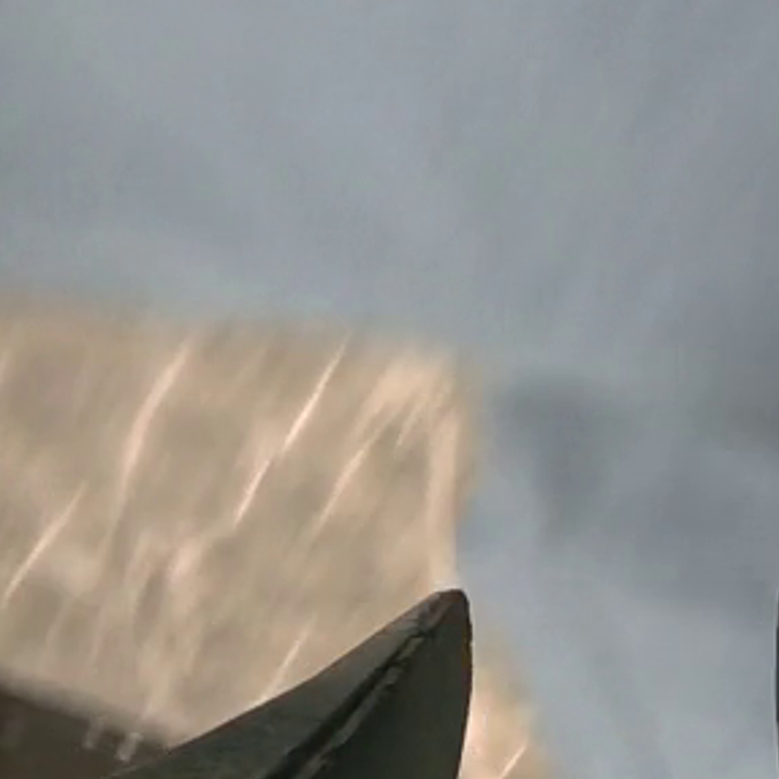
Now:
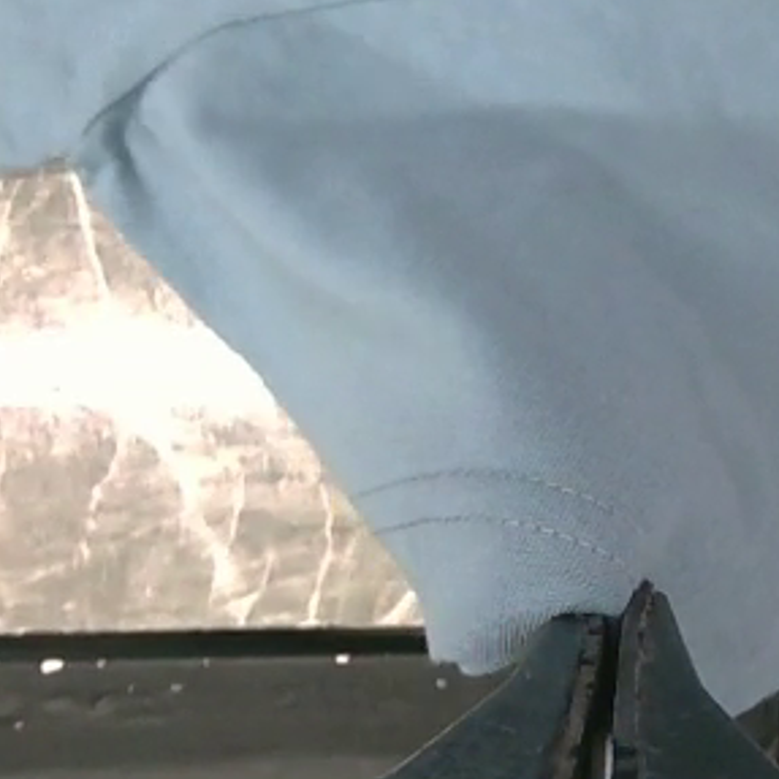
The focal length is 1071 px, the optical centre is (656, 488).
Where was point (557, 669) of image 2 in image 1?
on the gripper
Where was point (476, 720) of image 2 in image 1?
on the gripper
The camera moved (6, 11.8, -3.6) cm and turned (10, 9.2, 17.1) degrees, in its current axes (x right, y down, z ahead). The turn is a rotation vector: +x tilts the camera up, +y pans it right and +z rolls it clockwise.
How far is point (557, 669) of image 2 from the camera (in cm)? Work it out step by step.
Same point in image 1: it moves with the camera, so can't triangulate
Depth by eye ≈ 11.2 cm
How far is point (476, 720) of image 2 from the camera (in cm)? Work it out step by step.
Same point in image 1: it moves with the camera, so can't triangulate
Depth by eye ≈ 9.8 cm
